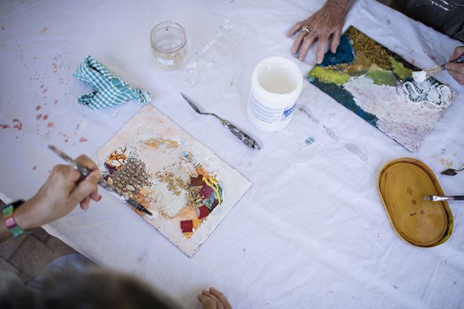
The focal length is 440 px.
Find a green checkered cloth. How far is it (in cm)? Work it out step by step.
Position in the image: (106, 87)
Endpoints: (74, 73), (144, 103)
Span in the image = sqrt((144 - 74)^2 + (103 - 73)^2) = 76 px
Physical span: about 16.3 cm
Distance from the camera = focal length * physical span / span in the image = 440 * 16.3 / 76 = 94.4 cm
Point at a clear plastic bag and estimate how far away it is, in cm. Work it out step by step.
Position in the image: (212, 53)
Endpoints: (183, 83), (240, 25)
Span in the image = sqrt((240 - 183)^2 + (83 - 25)^2) = 81 px
Physical span: about 18.8 cm
Distance from the camera = focal length * physical span / span in the image = 440 * 18.8 / 81 = 102.1 cm
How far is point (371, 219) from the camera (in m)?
0.886
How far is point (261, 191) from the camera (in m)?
0.898
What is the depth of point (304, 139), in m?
0.937
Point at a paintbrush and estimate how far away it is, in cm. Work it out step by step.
Position in the image: (101, 181)
Endpoints: (48, 145), (151, 214)
Span in the image = sqrt((151 - 48)^2 + (214 - 145)^2) = 124 px
Physical span: about 21.6 cm
Distance from the camera = focal length * physical span / span in the image = 440 * 21.6 / 124 = 76.6 cm
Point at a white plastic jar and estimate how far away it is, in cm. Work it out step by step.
Position in the image: (274, 93)
Endpoints: (264, 130), (283, 57)
Span in the image = sqrt((283 - 264)^2 + (130 - 57)^2) = 75 px
Physical span: about 15.0 cm
Distance from the camera = focal length * physical span / span in the image = 440 * 15.0 / 75 = 88.0 cm
